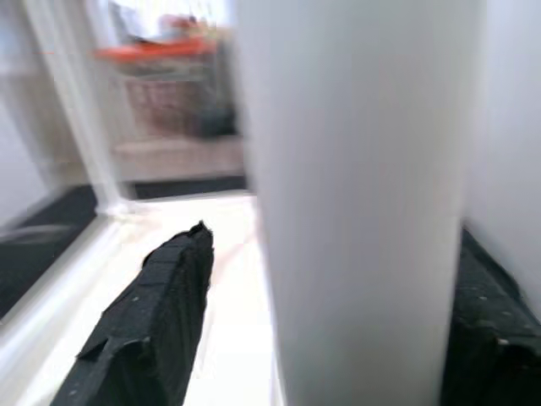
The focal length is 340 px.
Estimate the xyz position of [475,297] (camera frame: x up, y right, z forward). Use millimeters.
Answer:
(-18, 36, 61)

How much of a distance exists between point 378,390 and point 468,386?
1.6 cm

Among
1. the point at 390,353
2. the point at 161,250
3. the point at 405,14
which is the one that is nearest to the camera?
the point at 405,14

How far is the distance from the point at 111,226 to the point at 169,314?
0.531 m

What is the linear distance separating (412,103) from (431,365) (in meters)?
0.045

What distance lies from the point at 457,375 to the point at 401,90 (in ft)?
0.171

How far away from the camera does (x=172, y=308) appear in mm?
66

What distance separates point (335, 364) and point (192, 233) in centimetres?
5.2

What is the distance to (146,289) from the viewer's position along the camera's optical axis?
0.218 feet

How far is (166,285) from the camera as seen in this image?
67 mm

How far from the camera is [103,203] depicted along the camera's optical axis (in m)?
0.586

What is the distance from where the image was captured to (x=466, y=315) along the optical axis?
0.057m

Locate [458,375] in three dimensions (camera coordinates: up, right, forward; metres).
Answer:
(-0.031, 0.032, 0.060)

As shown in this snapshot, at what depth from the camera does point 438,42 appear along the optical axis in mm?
36

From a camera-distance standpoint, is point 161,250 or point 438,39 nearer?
point 438,39

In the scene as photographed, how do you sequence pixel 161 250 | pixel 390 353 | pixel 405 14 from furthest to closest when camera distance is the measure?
pixel 161 250
pixel 390 353
pixel 405 14

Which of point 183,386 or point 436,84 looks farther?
point 183,386

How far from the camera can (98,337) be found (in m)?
0.059

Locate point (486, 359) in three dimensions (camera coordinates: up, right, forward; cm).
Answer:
(-2.7, 3.5, 5.6)

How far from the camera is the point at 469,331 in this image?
56 millimetres

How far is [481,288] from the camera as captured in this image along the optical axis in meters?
0.064
